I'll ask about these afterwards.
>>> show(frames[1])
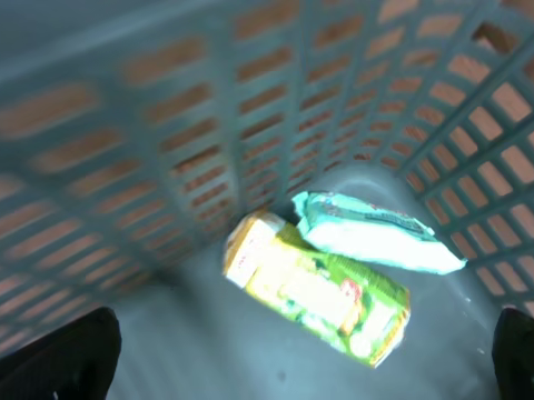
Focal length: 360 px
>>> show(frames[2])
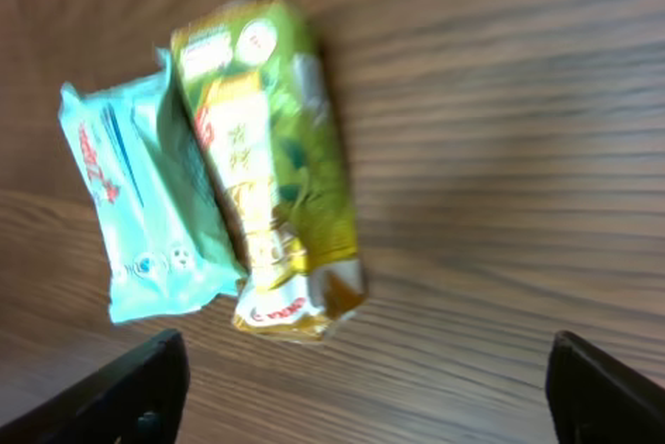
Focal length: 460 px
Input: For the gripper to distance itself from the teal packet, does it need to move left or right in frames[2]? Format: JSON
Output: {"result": "right"}
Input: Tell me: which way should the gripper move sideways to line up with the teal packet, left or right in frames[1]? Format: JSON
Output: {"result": "right"}
